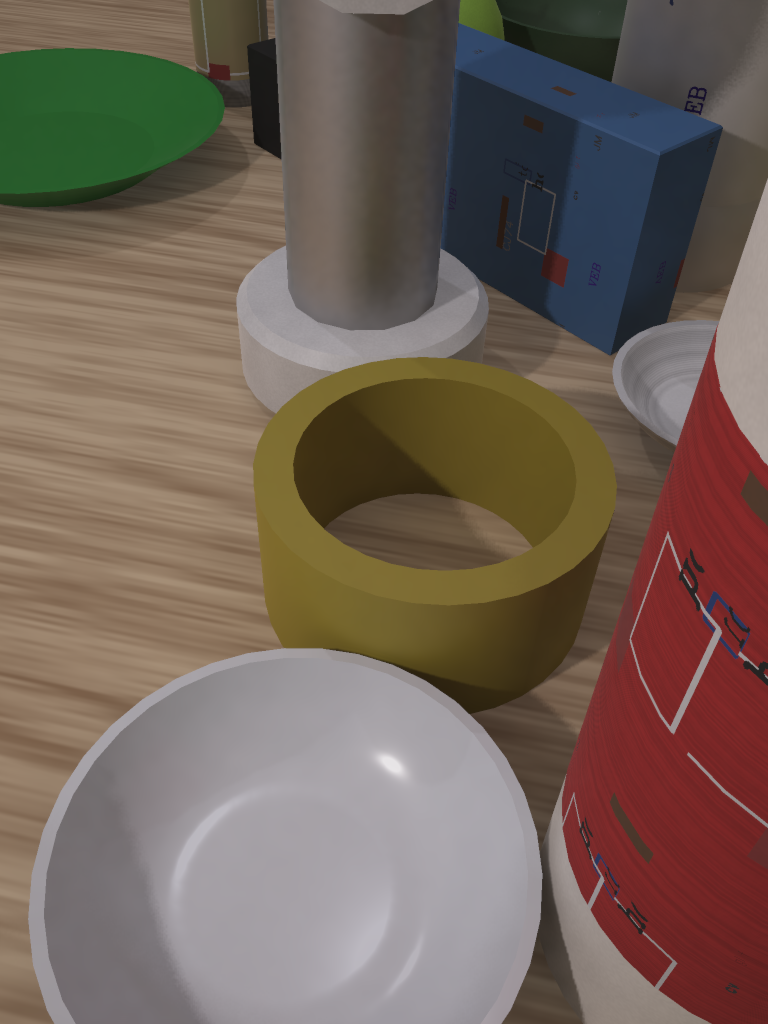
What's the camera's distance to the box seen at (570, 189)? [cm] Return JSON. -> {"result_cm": 34.4}
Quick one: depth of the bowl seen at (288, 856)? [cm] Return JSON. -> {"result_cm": 21.6}
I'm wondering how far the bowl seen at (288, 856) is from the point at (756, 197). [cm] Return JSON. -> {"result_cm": 31.8}
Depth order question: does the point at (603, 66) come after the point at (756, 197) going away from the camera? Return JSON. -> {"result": true}
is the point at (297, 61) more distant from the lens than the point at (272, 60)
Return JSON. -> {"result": false}
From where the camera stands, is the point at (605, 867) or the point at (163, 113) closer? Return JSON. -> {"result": "point at (605, 867)"}
